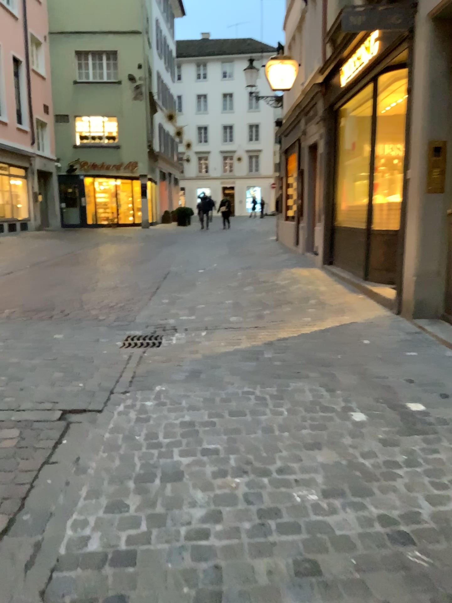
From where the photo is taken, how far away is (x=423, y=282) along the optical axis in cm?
473

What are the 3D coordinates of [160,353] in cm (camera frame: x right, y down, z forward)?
(-53, 48, 408)

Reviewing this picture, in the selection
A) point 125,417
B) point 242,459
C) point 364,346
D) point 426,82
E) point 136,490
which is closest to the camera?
point 136,490

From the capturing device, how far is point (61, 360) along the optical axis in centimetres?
390

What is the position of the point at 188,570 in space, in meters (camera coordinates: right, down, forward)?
(-0.12, 0.94, 1.70)

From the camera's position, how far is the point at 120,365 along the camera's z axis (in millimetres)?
3814

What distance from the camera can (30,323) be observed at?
16.3 feet

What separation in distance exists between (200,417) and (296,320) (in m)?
2.23

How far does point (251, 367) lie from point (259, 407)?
709mm

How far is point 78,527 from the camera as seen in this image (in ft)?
6.38

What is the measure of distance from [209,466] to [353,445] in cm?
74

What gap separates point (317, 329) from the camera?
15.1 feet

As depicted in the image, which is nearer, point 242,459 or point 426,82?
point 242,459

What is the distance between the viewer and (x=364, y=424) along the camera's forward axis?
9.02 ft

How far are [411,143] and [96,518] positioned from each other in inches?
165

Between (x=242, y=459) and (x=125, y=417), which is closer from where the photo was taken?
(x=242, y=459)

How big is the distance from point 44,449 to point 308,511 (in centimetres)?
136

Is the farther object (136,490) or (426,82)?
(426,82)

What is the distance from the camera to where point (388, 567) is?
1681 mm

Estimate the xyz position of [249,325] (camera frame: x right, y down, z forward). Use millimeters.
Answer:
(236, 290, 4805)

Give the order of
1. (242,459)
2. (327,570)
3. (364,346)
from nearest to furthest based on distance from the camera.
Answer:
(327,570) < (242,459) < (364,346)

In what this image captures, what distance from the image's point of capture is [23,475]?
2.30 meters

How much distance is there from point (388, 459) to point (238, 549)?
94 centimetres
